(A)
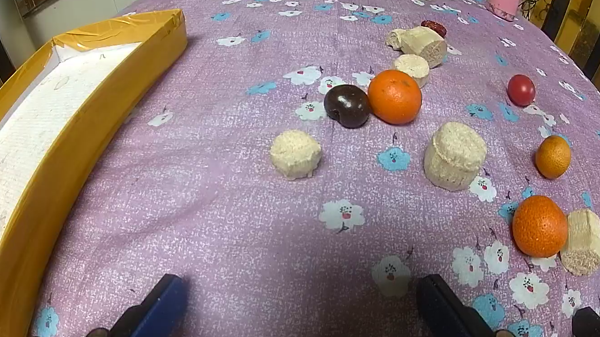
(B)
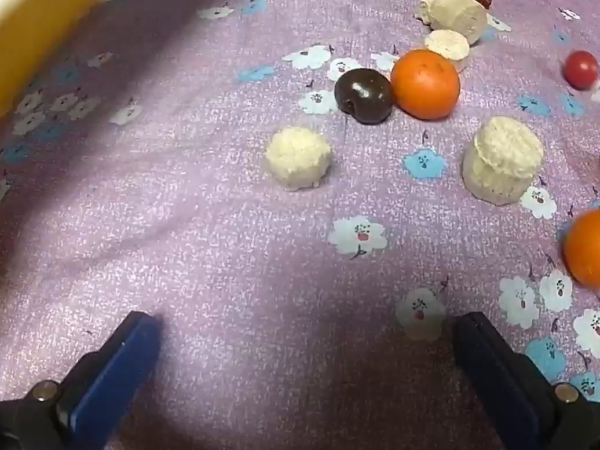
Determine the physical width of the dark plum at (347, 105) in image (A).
About 0.028m
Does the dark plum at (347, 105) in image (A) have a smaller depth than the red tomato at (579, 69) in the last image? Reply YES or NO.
YES
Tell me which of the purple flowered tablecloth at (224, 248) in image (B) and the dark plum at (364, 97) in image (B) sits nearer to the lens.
The purple flowered tablecloth
